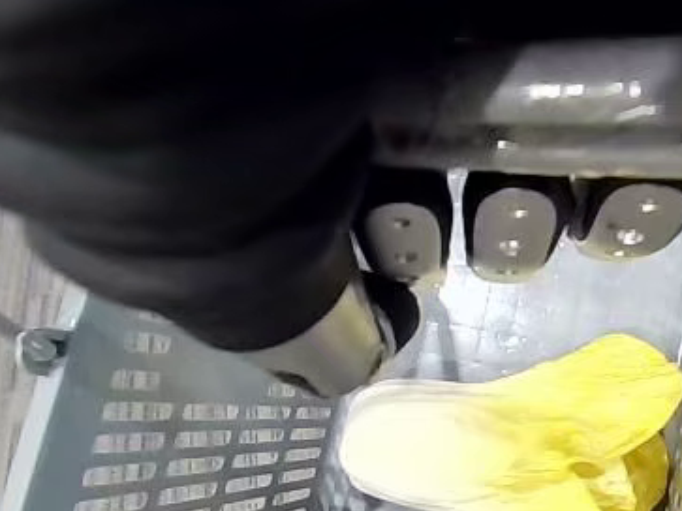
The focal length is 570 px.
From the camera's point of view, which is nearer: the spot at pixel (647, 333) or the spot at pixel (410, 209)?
The spot at pixel (410, 209).

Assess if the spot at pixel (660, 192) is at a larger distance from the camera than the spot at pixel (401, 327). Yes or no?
No.

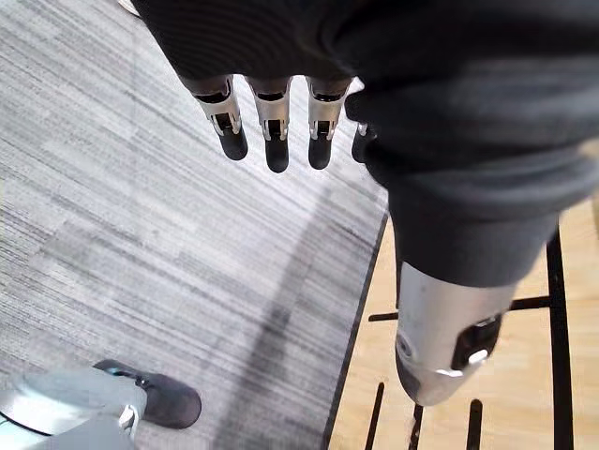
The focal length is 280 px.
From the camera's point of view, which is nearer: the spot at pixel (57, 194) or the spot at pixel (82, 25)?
The spot at pixel (57, 194).

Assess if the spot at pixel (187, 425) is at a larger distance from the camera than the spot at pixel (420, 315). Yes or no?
Yes.

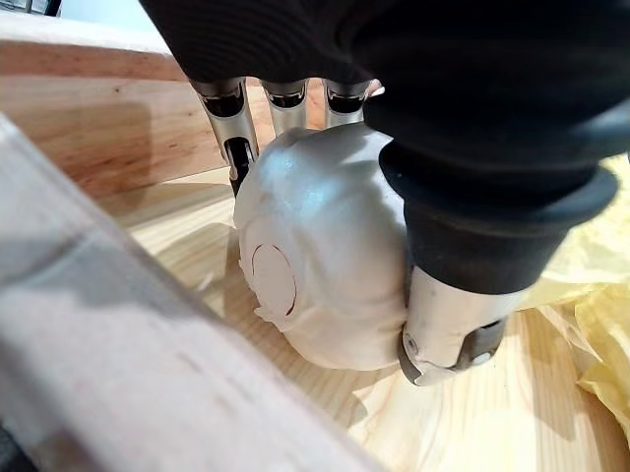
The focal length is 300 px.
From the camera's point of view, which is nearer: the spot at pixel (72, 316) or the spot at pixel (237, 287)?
The spot at pixel (72, 316).

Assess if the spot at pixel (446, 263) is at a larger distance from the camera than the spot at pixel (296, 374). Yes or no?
No.

